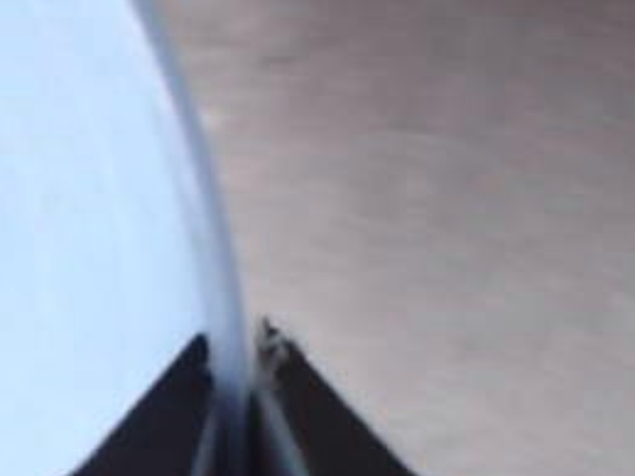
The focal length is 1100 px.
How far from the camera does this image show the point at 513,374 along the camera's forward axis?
0.386m

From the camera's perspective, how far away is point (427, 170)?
1.290 ft

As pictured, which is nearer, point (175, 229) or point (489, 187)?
point (175, 229)

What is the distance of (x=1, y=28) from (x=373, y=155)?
25.1 centimetres

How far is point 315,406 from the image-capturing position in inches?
4.43

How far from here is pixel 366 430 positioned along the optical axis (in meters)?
0.107

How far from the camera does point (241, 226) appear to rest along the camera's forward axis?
1.348ft

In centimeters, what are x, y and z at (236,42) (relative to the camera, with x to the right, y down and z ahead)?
(-3.0, -7.4, 41.1)

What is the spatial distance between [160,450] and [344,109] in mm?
308

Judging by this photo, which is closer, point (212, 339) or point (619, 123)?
point (212, 339)

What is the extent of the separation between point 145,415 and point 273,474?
14 millimetres

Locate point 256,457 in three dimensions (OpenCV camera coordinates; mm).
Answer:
(-6, 22, 115)

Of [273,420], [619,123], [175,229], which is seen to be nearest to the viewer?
[273,420]

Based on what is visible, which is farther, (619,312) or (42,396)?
(619,312)

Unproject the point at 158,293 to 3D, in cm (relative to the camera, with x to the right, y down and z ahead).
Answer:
(-2.3, 0.8, 15.7)

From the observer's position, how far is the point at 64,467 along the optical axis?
170 mm

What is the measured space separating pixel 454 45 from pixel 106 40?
0.839ft

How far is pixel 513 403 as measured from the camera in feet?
1.267

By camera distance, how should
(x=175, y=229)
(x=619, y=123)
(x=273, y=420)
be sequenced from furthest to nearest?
(x=619, y=123) → (x=175, y=229) → (x=273, y=420)

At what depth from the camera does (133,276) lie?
157 millimetres

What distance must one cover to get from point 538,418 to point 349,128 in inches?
4.68

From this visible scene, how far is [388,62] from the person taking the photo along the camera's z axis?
0.396 meters

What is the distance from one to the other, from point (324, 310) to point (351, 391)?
0.098 feet
